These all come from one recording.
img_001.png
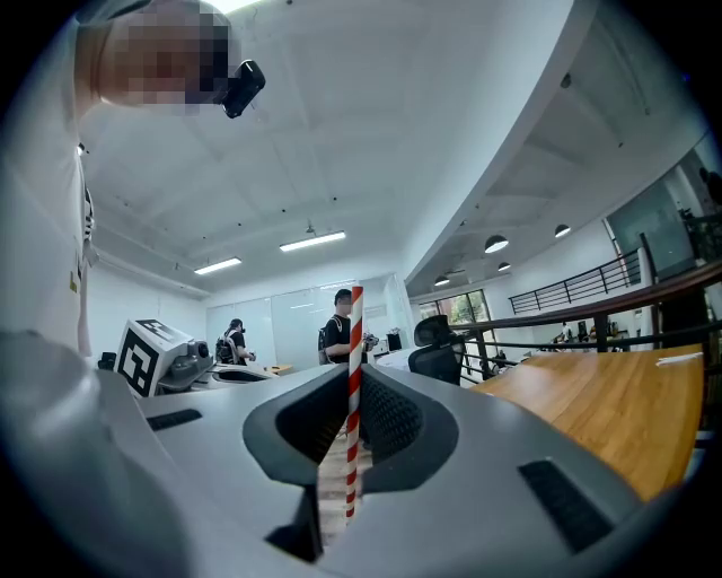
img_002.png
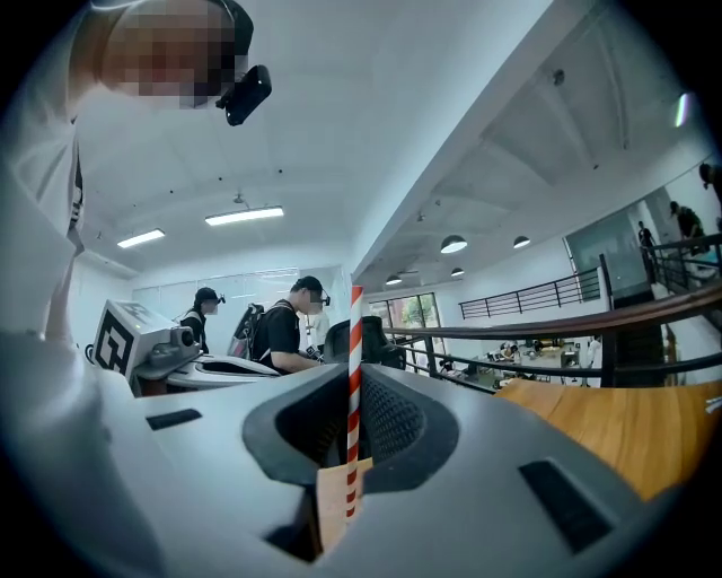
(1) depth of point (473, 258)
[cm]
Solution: Its depth is about 633 cm.
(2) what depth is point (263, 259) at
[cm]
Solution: Maybe 332 cm.
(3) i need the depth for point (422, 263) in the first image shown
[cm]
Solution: Roughly 309 cm.
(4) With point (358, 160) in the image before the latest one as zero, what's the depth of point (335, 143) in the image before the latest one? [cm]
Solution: Roughly -38 cm.
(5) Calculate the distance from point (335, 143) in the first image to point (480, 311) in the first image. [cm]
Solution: Somewhere around 787 cm.
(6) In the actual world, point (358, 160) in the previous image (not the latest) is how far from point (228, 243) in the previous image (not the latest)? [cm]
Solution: Somewhere around 352 cm.
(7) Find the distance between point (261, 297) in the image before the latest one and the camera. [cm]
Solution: Its depth is about 410 cm.
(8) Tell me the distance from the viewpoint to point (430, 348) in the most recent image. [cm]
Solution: I'd estimate 144 cm.
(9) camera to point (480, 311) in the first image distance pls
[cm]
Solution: 657 cm, roughly.
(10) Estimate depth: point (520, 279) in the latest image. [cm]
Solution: Somewhere near 471 cm.
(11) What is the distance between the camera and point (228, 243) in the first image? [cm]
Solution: The camera is 350 cm from point (228, 243) in the first image.
